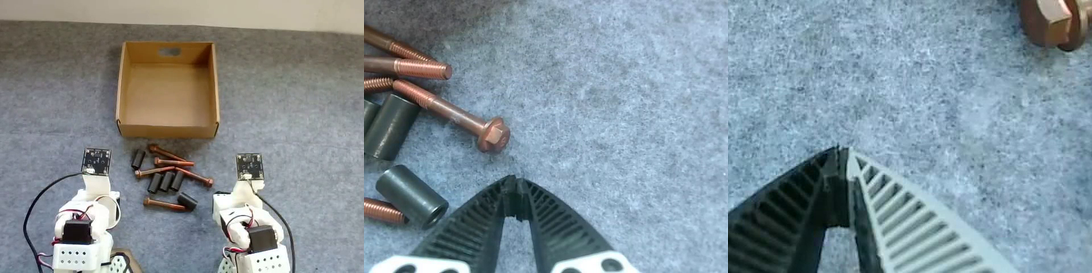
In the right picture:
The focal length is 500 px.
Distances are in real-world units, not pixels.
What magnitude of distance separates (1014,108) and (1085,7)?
0.094 feet

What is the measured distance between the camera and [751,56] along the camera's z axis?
0.401 ft

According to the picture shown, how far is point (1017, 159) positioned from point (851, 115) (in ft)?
0.14

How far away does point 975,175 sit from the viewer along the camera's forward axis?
0.13m

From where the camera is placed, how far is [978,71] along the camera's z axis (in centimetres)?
12.6

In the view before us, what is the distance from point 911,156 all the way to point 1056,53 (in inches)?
1.72

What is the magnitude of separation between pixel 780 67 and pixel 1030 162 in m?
0.07

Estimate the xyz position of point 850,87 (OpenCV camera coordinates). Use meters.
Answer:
(-0.015, -0.012, 0.124)

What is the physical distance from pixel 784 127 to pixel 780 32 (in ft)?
0.08

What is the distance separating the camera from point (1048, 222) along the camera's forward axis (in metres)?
0.13

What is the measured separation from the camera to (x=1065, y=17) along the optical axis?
4.50 inches

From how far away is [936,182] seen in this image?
127 millimetres

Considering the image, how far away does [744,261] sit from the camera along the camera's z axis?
85mm

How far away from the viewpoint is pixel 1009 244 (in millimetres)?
129

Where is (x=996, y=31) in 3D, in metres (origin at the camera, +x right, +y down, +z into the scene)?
(0.022, -0.026, 0.126)

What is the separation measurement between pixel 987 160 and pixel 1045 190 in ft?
0.05

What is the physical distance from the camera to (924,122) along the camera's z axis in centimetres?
12.6

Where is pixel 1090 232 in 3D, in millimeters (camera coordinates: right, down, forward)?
(43, 23, 130)
